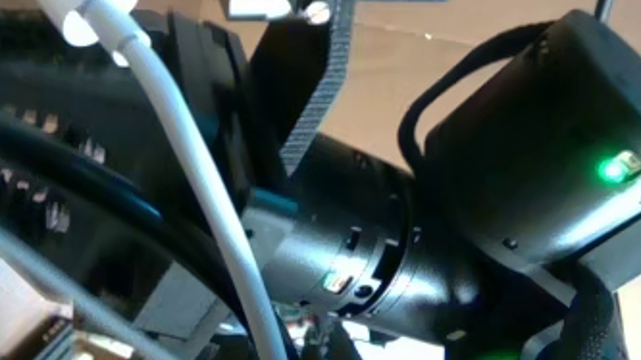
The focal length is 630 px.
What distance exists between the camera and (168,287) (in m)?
0.148

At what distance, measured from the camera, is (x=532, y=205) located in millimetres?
175

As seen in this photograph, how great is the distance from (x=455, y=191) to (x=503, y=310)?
0.181 feet

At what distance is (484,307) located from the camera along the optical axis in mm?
217

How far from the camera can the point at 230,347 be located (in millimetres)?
87

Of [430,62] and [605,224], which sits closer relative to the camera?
[605,224]

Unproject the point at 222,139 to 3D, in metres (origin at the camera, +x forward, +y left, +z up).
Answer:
(0.154, 0.024, 0.010)

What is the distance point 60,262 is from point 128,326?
23 millimetres

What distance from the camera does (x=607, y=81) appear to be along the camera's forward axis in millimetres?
155

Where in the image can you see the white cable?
(208,206)

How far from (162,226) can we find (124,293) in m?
0.033

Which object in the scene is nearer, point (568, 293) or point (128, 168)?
point (128, 168)

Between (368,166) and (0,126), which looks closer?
(0,126)

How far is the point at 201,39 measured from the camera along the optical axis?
0.180 m

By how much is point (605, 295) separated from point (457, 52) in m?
0.716

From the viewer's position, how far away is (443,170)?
18.8cm

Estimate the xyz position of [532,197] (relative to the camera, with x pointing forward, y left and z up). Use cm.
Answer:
(17.4, -5.8, -0.4)

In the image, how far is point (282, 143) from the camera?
0.550 feet
